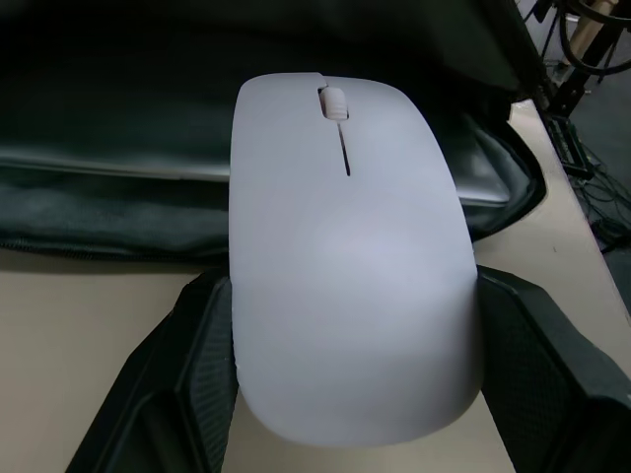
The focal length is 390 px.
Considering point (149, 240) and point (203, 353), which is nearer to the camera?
point (203, 353)

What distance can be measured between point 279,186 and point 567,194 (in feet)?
0.80

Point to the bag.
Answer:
(119,137)

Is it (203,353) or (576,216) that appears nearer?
(203,353)

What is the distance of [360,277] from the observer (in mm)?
82

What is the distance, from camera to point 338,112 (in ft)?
0.35

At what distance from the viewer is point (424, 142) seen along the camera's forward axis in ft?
0.35

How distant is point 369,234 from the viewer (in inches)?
3.38

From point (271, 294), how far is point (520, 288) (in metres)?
0.05

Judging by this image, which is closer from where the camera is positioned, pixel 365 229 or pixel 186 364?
pixel 186 364

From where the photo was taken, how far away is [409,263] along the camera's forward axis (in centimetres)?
8.4

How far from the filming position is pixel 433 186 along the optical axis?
97 mm

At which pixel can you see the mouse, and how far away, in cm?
(345, 256), 8.3 cm

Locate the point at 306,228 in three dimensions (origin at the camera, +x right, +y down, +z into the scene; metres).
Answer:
(-0.002, -0.001, 0.086)

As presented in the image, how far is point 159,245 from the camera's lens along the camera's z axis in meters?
0.16

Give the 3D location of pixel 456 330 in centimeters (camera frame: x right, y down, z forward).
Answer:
(3.1, 2.0, 8.2)

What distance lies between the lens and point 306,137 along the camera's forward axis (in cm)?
10.1

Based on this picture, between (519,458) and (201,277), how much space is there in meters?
0.07

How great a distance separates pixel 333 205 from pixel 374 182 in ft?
0.04
